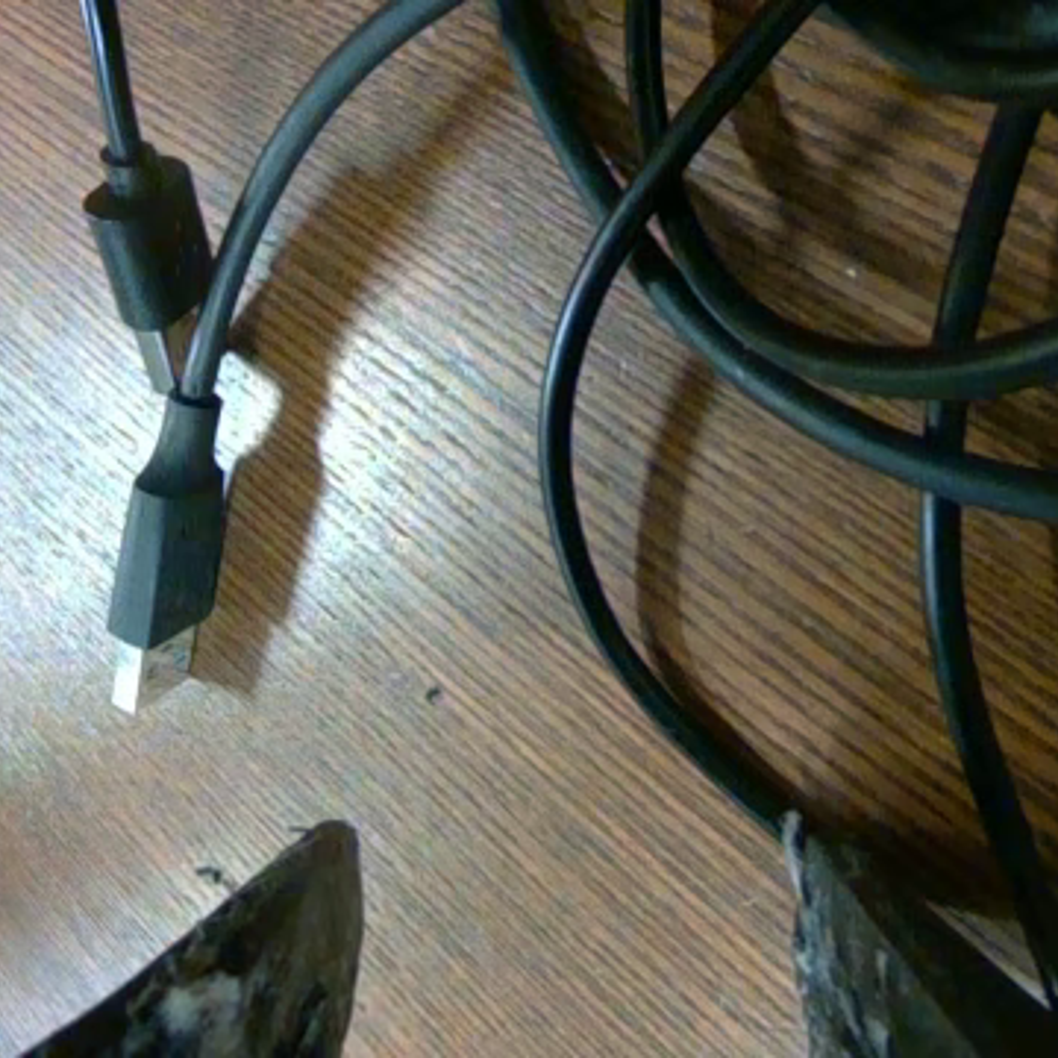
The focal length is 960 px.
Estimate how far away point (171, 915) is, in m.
0.162
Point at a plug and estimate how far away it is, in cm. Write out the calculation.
Position in the image: (163, 574)
Edge pixels: (122, 546), (218, 562)
Size in pixels = sqrt((218 - 122)^2 + (562 - 546)^2) = 97 px
Real size ≈ 1.3 cm
Depth = focal length * real size / size in pixels = 960 * 1.3 / 97 = 12.9 cm
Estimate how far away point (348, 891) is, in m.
0.090
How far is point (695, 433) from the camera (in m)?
0.102
